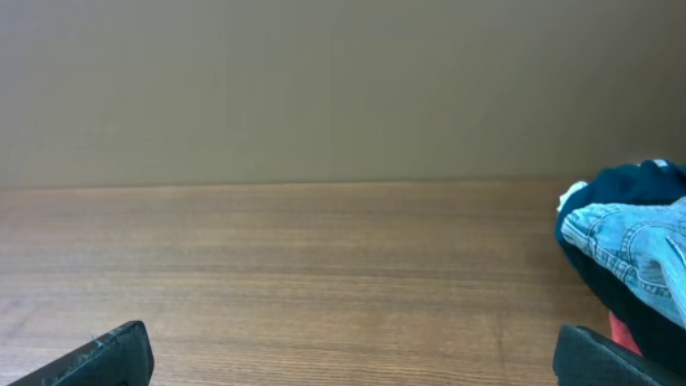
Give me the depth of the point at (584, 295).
36.7cm.

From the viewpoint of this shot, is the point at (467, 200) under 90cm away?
Yes.

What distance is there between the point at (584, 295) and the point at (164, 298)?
39.7cm.

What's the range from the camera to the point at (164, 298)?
42.6cm.

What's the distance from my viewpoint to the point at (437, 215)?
52.3cm.

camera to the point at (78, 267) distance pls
49.6cm.

